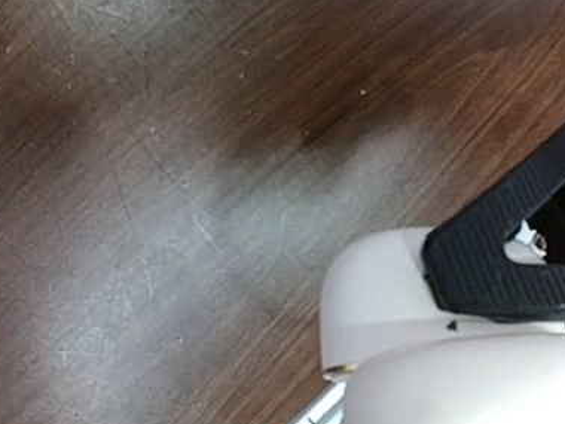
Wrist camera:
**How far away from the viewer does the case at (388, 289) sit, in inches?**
About 3.5 in

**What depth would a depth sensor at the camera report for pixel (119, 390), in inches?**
About 8.7 in

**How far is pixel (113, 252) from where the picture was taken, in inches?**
About 8.0 in

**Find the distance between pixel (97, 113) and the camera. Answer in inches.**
About 7.2 in

